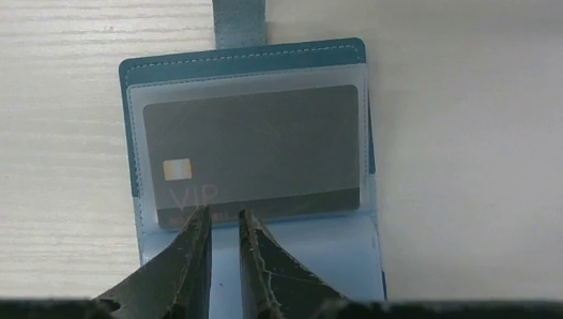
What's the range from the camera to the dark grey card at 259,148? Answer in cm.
18.7cm.
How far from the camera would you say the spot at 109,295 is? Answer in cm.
7.9cm.
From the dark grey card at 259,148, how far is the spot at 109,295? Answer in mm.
114mm.
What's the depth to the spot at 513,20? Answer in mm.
218mm.
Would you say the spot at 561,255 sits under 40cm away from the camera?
Yes.
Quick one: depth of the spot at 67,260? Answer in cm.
19.1cm.
